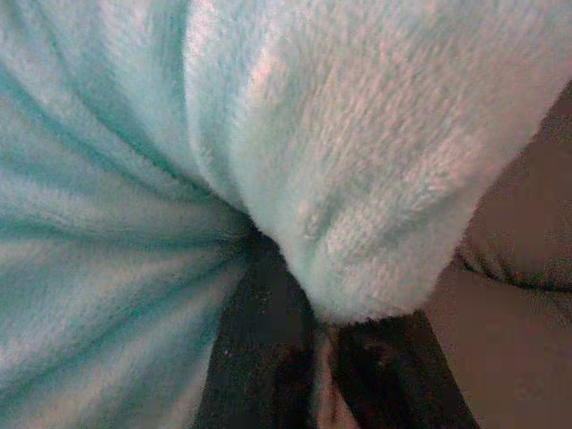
Q: Give the depth of the spot at pixel (101, 357) relative to the camera. Give it in cm. Tell me briefly.
A: The spot at pixel (101, 357) has a depth from the camera of 6.9cm.
Q: Give the depth of the spot at pixel (198, 92) relative to the camera. Give it in cm. Tell me briefly.
A: The spot at pixel (198, 92) has a depth from the camera of 5.9cm.
Q: Give the depth of the spot at pixel (105, 267) relative to the camera. Give it in cm. Tell me briefly.
A: The spot at pixel (105, 267) has a depth from the camera of 7.2cm.
